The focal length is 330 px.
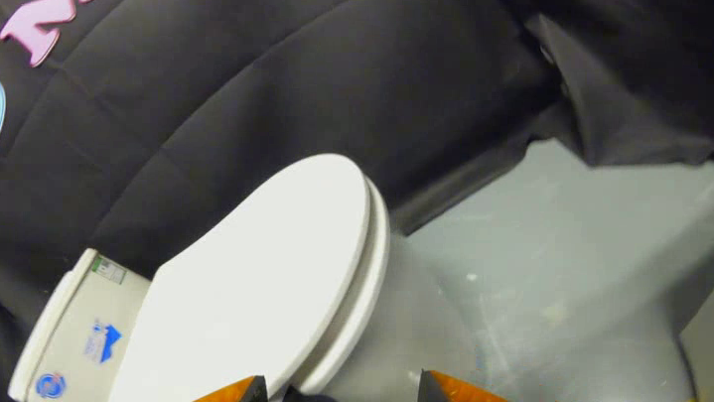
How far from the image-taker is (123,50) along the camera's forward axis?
48.0 centimetres

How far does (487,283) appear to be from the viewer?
0.541m

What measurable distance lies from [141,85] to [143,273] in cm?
57.5

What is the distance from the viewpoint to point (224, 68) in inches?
22.53

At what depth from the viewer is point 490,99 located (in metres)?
0.737

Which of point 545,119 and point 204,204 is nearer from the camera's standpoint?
point 204,204

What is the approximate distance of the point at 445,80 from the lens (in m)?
0.687

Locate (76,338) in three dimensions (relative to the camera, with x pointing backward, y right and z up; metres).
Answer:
(-0.308, -0.424, -0.216)

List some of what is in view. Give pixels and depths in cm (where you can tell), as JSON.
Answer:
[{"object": "white toilet", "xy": [392, 344]}, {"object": "cistern", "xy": [79, 344], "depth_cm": 30.6}]

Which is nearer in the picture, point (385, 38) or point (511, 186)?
point (385, 38)

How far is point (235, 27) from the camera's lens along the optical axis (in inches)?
20.90

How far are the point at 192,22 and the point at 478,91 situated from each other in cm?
65.7

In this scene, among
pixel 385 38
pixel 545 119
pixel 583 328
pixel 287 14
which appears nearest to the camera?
pixel 583 328

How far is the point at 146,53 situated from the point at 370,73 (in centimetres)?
47.7

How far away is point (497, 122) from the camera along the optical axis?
77.4 cm

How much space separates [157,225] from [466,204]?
752 millimetres

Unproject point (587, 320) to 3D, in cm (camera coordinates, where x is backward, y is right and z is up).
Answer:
(-38.8, 37.1, -19.6)

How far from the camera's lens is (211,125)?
624 mm
